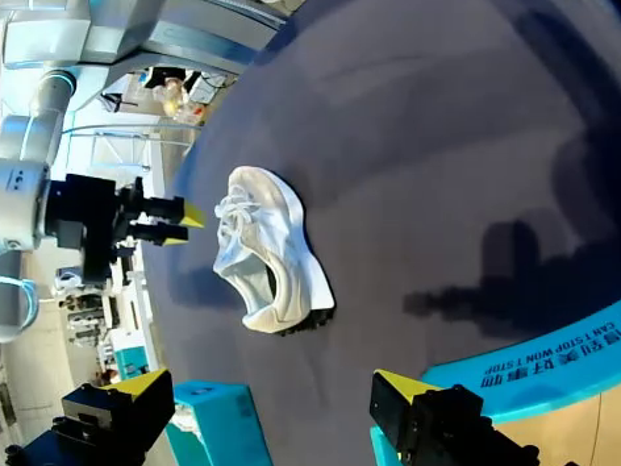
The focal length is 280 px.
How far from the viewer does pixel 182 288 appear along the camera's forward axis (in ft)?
2.496

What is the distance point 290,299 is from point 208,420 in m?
0.338

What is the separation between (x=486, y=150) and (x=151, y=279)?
1.150m

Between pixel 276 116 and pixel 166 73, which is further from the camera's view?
pixel 166 73

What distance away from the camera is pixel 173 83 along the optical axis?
2077 millimetres

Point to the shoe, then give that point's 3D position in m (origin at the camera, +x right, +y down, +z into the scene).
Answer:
(267, 256), at (-0.054, 0.029, 0.351)

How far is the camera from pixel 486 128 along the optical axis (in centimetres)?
24.8

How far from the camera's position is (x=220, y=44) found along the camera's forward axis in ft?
2.291

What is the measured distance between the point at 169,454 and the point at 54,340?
13.208 feet

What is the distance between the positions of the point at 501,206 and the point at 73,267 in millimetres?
4638

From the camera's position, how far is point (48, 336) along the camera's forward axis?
408.7cm

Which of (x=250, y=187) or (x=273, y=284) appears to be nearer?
(x=273, y=284)

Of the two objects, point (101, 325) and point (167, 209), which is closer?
point (167, 209)

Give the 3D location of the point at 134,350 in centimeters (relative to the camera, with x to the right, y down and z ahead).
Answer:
(-103.7, 68.4, 130.5)

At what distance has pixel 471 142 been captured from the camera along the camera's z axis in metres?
0.262

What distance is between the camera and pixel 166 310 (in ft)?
2.856

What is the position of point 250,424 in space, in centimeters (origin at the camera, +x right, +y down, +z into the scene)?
(-11.9, 41.0, 48.5)

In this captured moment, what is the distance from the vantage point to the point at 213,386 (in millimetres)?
577
